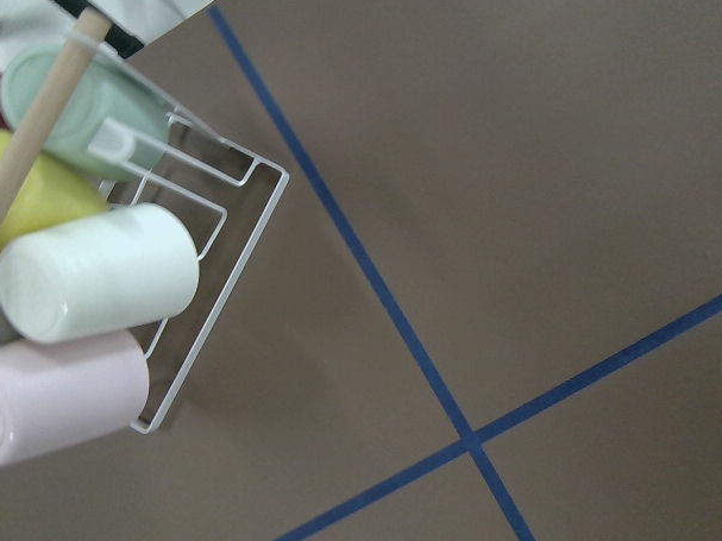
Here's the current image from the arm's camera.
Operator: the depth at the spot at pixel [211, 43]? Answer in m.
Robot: About 0.443 m
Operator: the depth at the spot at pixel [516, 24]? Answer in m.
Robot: About 0.410 m
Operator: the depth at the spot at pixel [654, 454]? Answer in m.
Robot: About 0.374 m
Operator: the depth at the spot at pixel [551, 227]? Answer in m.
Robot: About 0.395 m
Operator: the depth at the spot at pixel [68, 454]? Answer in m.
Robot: About 0.431 m
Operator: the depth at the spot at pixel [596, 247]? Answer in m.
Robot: About 0.389 m
